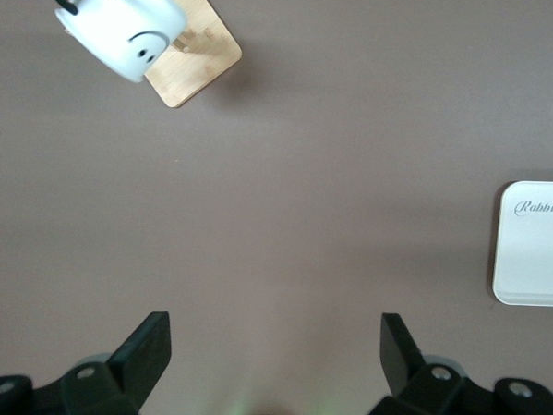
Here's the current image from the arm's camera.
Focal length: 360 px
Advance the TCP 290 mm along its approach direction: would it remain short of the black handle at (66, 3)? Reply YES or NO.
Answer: NO
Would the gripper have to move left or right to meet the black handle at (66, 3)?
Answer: Left
